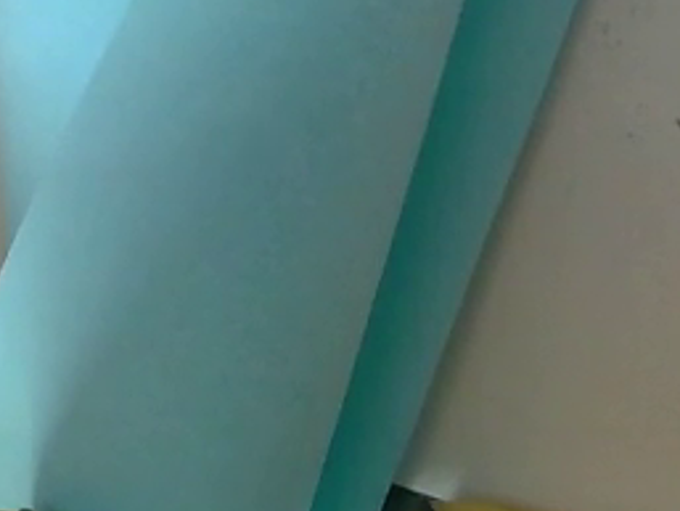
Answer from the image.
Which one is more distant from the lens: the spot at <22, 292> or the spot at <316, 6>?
Of the spot at <22, 292> and the spot at <316, 6>, the more distant from the viewpoint is the spot at <22, 292>.
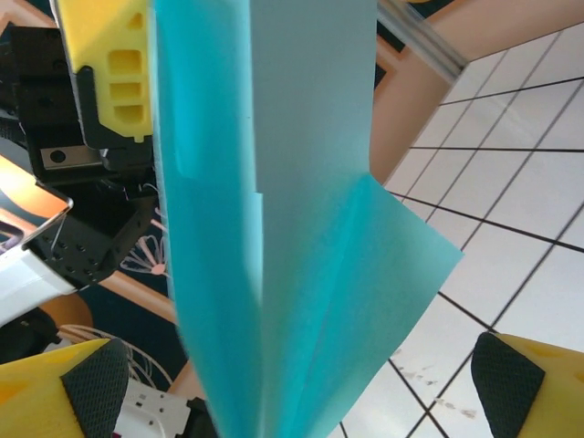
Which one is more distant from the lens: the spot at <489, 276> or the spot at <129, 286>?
Of the spot at <489, 276> and the spot at <129, 286>, the more distant from the viewpoint is the spot at <129, 286>.
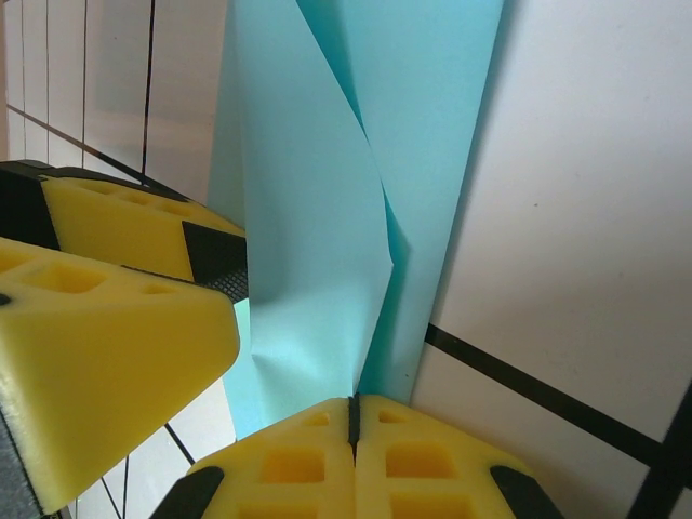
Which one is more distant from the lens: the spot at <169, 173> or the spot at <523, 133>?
Of the spot at <169, 173> and the spot at <523, 133>, the more distant from the viewpoint is the spot at <169, 173>.
